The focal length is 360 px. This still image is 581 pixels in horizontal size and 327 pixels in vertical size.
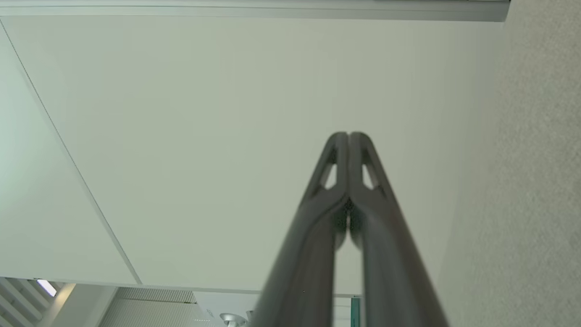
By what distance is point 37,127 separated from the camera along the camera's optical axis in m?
0.97

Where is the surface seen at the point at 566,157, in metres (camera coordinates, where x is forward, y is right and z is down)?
(0.207, 0.182, -0.002)

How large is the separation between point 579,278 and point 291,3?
23.52 inches

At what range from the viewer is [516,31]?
278 mm

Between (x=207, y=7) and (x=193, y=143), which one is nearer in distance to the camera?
(x=207, y=7)

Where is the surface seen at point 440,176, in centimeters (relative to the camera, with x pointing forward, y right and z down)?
(85.3, 37.6, 3.4)

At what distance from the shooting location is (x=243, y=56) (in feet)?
2.39

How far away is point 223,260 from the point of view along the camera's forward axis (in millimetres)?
1219

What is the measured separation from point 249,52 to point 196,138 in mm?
277

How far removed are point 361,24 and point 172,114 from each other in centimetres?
48.2

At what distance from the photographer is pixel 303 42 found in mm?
680

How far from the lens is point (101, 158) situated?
100.0 centimetres

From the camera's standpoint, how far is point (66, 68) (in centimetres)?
82.7

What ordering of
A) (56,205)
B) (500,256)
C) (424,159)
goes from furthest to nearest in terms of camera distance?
(56,205), (424,159), (500,256)

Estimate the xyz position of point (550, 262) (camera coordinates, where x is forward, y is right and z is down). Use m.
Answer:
(0.231, 0.183, 0.072)

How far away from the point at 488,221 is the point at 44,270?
5.100 feet

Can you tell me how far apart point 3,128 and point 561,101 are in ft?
3.93

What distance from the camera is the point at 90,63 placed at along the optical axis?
2.651ft

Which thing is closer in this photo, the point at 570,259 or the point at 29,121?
the point at 570,259

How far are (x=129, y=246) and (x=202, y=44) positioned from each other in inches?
31.30

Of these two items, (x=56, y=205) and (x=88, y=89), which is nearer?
(x=88, y=89)

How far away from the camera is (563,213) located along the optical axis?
8.41 inches

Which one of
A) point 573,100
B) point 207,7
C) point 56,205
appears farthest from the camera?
point 56,205
